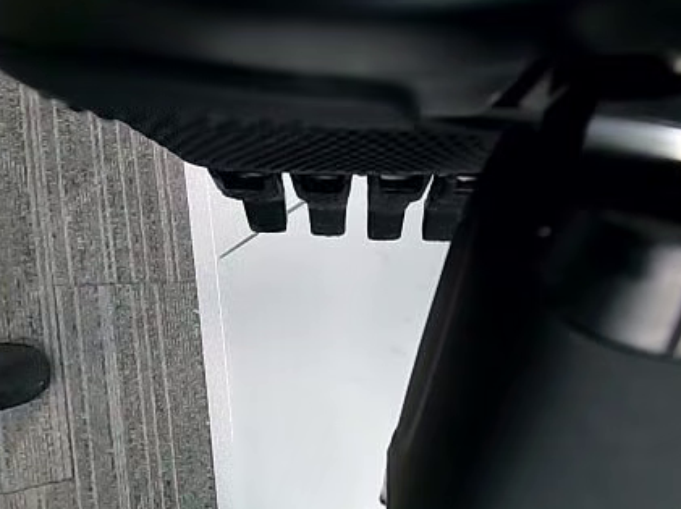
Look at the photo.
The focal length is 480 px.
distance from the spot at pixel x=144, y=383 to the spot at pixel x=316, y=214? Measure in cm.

51.7 cm

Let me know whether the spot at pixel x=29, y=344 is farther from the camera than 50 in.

No

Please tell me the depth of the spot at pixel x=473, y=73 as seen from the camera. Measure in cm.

5.0 cm

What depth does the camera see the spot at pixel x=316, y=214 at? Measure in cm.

13.9 cm

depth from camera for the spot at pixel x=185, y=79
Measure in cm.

5.3 cm

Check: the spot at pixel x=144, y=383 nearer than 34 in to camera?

Yes

